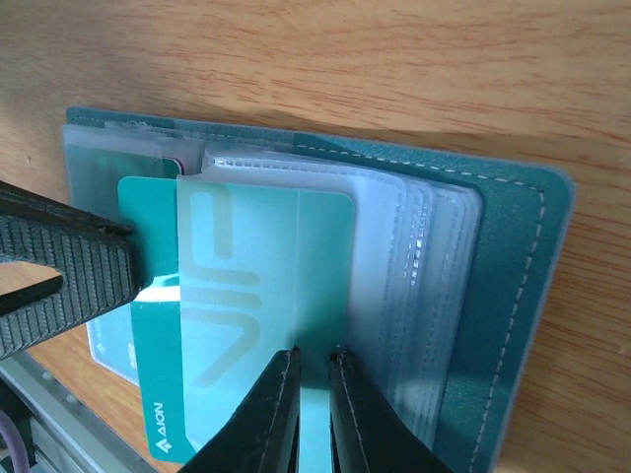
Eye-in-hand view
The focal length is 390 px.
Which one is closer up, the spot at <97, 419> or the spot at <352, 364>? Answer: the spot at <352, 364>
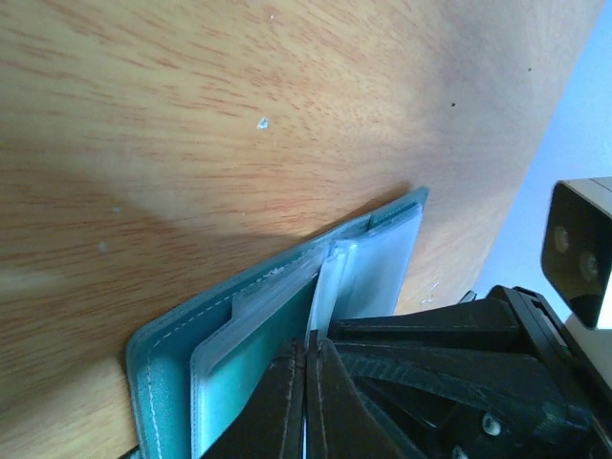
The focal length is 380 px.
Which one is closer up, the spot at <486, 203> or the spot at <183, 302>? Answer: the spot at <183, 302>
